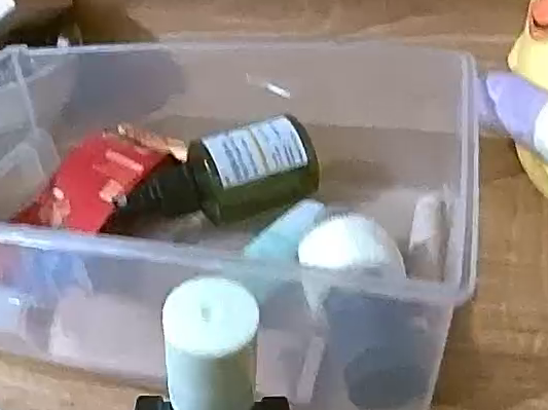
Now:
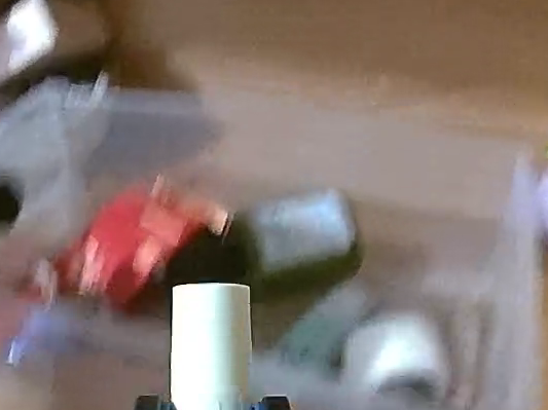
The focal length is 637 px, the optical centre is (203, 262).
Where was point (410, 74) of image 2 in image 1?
[361, 2]
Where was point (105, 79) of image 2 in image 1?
[66, 39]
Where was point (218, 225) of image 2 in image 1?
[180, 153]
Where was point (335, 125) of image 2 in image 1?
[281, 49]
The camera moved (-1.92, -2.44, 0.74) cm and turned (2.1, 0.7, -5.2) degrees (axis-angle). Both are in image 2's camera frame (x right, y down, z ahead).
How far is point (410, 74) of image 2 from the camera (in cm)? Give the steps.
Same point in image 1: (361, 2)
Lens distortion: too large to triangulate
Estimated depth ≈ 36.3 cm
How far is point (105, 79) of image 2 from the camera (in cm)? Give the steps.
Same point in image 1: (66, 39)
Lens distortion: too large to triangulate
Estimated depth ≈ 39.5 cm
